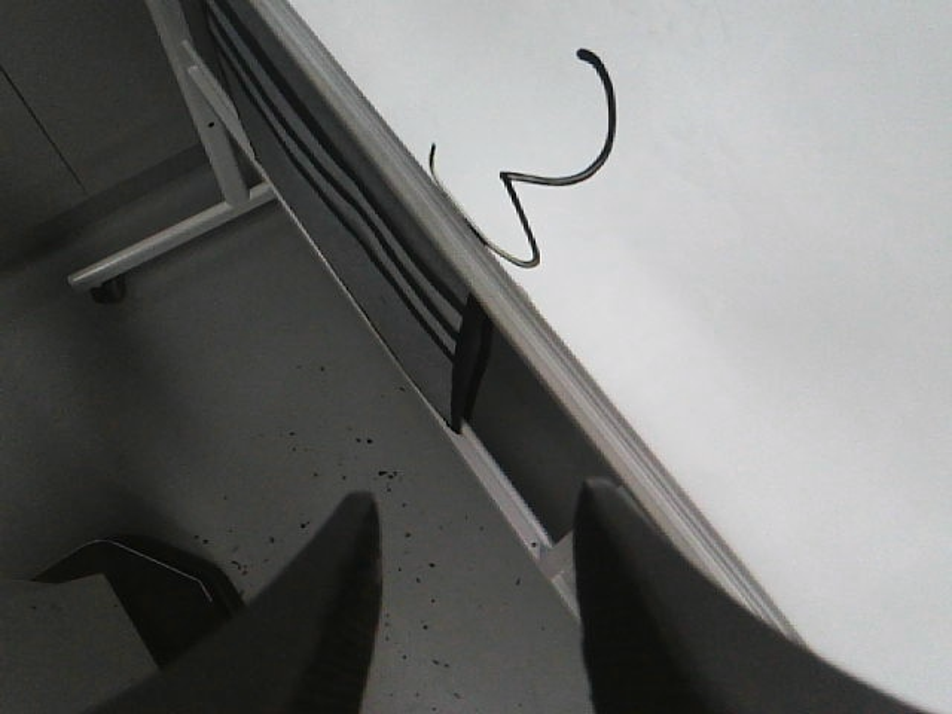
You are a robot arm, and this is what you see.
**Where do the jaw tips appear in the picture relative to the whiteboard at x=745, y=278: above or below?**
Below.

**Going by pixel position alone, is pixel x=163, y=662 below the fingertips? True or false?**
True.

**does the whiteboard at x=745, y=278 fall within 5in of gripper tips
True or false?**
False.

